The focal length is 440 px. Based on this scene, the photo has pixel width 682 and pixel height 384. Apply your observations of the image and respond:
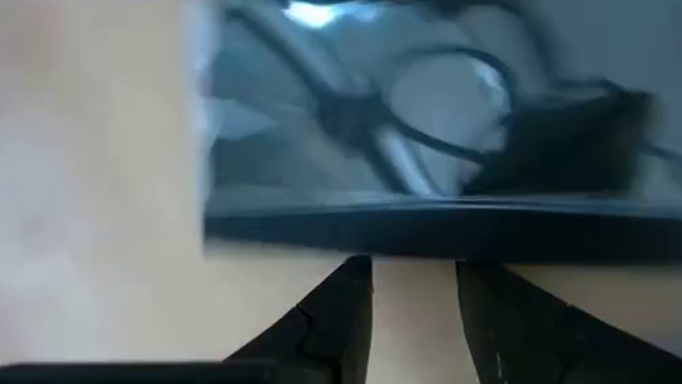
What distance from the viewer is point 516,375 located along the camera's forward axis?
0.238 feet

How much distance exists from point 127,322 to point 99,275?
0.019 metres

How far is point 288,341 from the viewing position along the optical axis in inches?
2.53

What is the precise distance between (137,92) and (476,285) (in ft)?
0.382

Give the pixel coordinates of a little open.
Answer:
(463,231)

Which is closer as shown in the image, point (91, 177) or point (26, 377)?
point (26, 377)

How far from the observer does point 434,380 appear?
0.359 ft

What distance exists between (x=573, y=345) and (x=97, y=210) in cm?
14.6

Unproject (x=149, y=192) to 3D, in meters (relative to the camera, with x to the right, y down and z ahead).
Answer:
(-0.060, 0.000, 0.141)

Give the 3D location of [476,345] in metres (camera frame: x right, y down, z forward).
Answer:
(0.029, 0.033, 0.092)

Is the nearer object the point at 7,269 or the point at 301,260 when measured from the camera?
the point at 301,260

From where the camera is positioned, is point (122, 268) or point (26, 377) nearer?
point (26, 377)

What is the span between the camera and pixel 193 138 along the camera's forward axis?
13.3 centimetres

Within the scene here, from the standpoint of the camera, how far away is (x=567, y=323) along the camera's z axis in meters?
0.066

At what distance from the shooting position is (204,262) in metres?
0.134

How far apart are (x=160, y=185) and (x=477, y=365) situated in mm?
105

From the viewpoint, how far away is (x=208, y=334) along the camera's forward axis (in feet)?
0.445

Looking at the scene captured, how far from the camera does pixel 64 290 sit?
158mm
